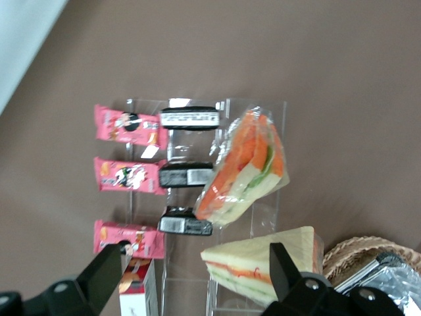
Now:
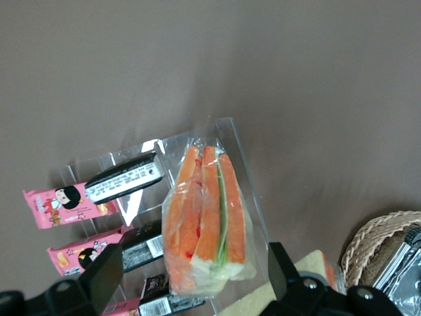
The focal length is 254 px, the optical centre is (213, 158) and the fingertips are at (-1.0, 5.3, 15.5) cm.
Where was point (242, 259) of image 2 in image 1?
[280, 174]
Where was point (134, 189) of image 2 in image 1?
[195, 128]
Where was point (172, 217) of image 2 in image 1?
[239, 140]
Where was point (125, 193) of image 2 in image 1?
[187, 128]
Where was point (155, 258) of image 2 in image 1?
[188, 185]
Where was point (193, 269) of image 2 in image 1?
[236, 181]
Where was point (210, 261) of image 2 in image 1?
[258, 170]
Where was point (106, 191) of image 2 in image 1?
[175, 121]
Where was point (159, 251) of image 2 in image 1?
[194, 181]
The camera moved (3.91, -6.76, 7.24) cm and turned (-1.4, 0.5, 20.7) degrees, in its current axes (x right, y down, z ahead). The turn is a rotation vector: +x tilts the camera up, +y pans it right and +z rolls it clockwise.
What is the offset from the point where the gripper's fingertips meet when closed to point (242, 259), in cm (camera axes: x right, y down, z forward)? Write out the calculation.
Match in image 1: (280, 174)
Lens distortion: small
Without the rotation = (280, 174) rotated by (1.4, -0.5, -20.7) degrees = (278, 144)
Shift in y = 144 - 259 = -115 px
Pixels from centre = 144 - 158 = -14 px
Depth = (focal length × move down - pixels from centre × move ahead) / shift = (254 × (-6.76) - (-14) × 7.24) / (-115) = (-1717.04 - (-101.36)) / (-115) = -1615.68 / (-115) = 14.0 cm
Right of the camera = (x - centre x) × depth / focal length = (242 - 213) × 14.0 / 254 = 1.6 cm
Down from the camera = (y - centre y) × depth / focal length = (259 - 158) × 14.0 / 254 = 5.6 cm
Offset = (right, down, depth) - fingertips = (1.6, 5.6, 14.0) - (-1.0, 5.3, 15.5) = (2.6, 0.3, -1.5) cm
Is that point where the fingertips would close? maybe
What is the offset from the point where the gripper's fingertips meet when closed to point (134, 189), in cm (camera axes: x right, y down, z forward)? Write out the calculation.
Match in image 1: (195, 128)
Lens distortion: small
Without the rotation = (195, 128) rotated by (1.4, -0.5, -20.7) degrees = (182, 131)
Shift in y = 131 - 189 = -58 px
Pixels from centre = 131 - 158 = -27 px
Depth = (focal length × move down - pixels from centre × move ahead) / shift = (254 × (-6.76) - (-27) × 7.24) / (-58) = (-1717.04 - (-195.48)) / (-58) = -1521.56 / (-58) = 26.2 cm
Right of the camera = (x - centre x) × depth / focal length = (134 - 213) × 26.2 / 254 = -8.1 cm
Down from the camera = (y - centre y) × depth / focal length = (189 - 158) × 26.2 / 254 = 3.2 cm
Offset = (right, down, depth) - fingertips = (-8.1, 3.2, 26.2) - (-1.0, 5.3, 15.5) = (-7.1, -2.1, 10.7) cm
Is that point where the fingertips would close? no
